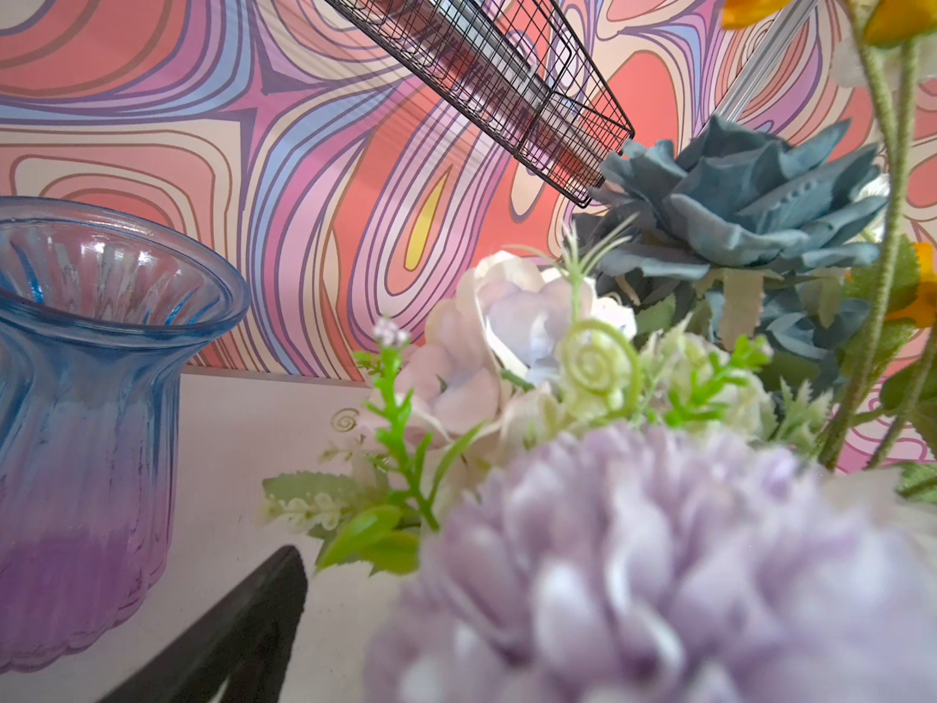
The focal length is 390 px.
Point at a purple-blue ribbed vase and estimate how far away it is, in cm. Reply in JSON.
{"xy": [98, 294], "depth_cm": 19.8}
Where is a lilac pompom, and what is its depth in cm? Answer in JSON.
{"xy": [738, 584], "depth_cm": 4.8}
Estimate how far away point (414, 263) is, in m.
0.582
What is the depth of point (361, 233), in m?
0.512
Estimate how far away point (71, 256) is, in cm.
18.7
